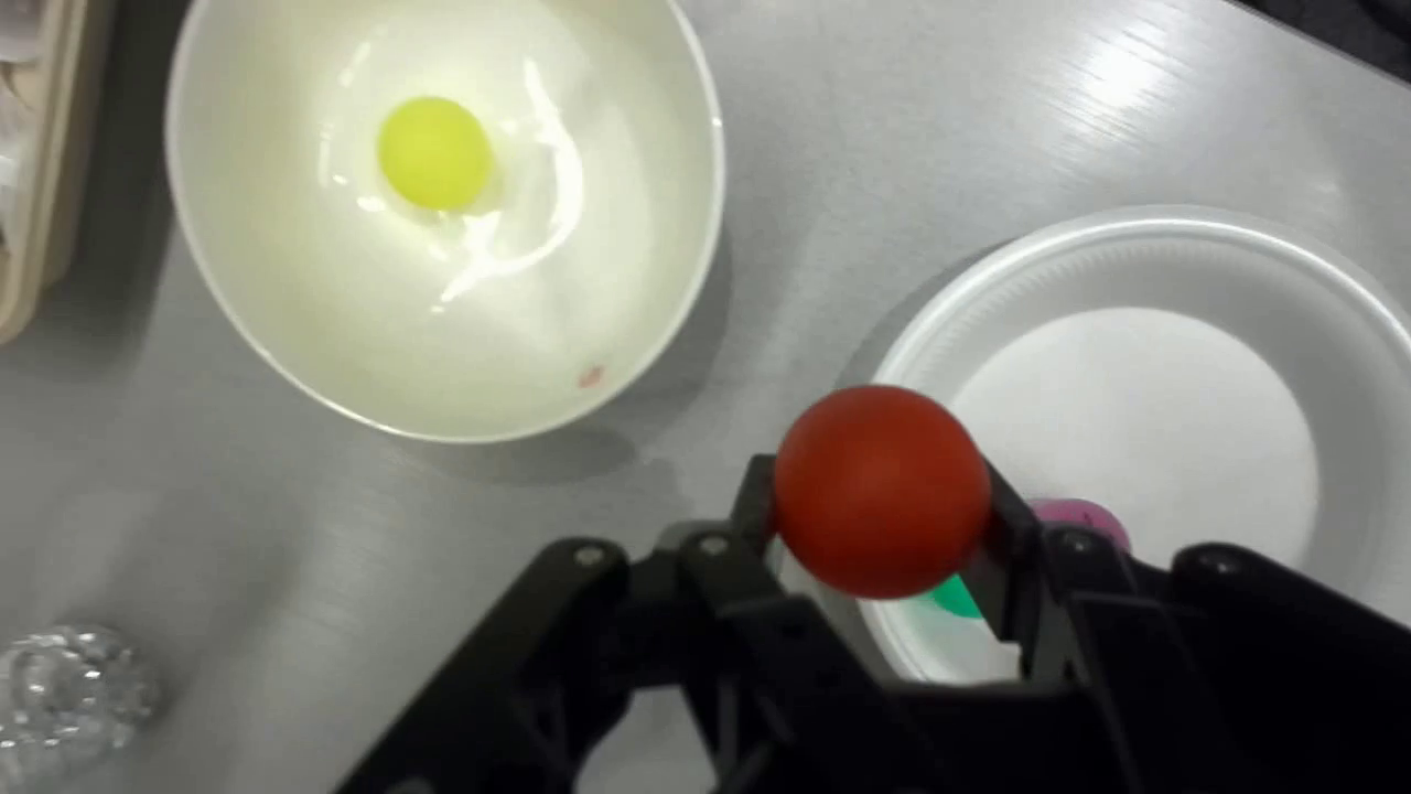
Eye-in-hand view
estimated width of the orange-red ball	1.5 inches
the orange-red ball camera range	5.5 inches
